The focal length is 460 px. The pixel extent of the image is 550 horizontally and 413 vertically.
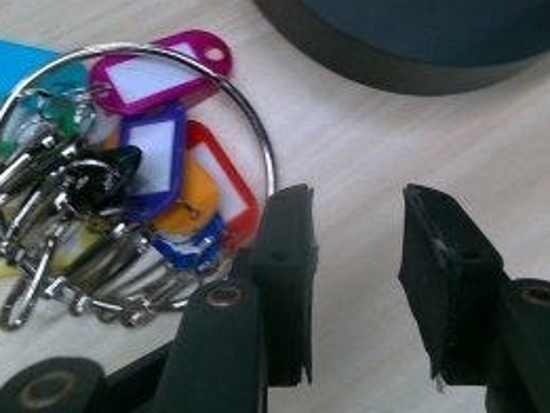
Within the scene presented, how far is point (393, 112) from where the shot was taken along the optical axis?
0.162 meters

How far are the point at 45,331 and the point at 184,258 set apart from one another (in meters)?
0.052

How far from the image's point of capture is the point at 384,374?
0.508 ft

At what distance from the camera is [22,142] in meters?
0.143

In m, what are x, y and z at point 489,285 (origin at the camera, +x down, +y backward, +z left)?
(0.013, -0.071, -0.035)

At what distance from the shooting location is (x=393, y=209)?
15.9cm

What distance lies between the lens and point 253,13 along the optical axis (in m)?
0.163

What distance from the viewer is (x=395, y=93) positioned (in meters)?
0.163

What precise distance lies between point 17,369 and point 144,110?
0.296ft

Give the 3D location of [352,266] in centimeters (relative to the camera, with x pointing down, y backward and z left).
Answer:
(2.1, -15.7, -2.7)

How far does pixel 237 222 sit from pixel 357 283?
0.047 metres

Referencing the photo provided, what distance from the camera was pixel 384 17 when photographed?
0.165 metres

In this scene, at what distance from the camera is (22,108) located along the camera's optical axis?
5.79 inches

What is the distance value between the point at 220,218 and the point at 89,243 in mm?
41

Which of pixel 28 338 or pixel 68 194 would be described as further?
pixel 28 338

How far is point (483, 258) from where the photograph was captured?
71 mm

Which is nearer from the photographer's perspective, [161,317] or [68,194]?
[68,194]

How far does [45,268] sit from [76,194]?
1.12 inches

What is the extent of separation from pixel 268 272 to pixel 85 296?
0.094m

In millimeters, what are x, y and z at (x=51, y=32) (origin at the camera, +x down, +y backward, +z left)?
(-59, -160, 76)
